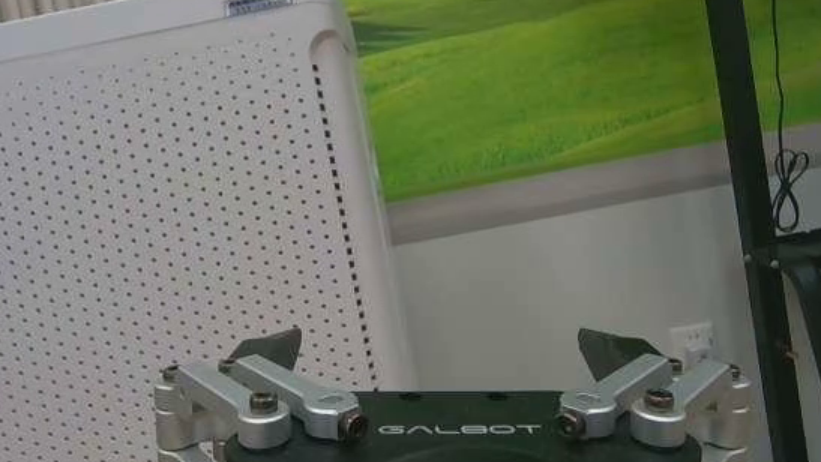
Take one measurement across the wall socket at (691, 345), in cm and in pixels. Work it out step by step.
Physical size ≈ 7.8 cm
Edge pixels: (671, 345), (713, 345)
Apparent size = 713 - 671 = 42 px
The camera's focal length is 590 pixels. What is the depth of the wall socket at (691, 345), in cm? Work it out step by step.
Distance from the camera = focal length * physical size / apparent size = 590 * 7.8 / 42 = 109.6 cm
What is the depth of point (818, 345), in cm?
85.8
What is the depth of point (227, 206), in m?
0.621
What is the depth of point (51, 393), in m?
0.638
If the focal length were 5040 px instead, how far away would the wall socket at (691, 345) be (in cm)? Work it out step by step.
Distance from the camera = focal length * physical size / apparent size = 5040 * 7.8 / 42 = 936.0 cm
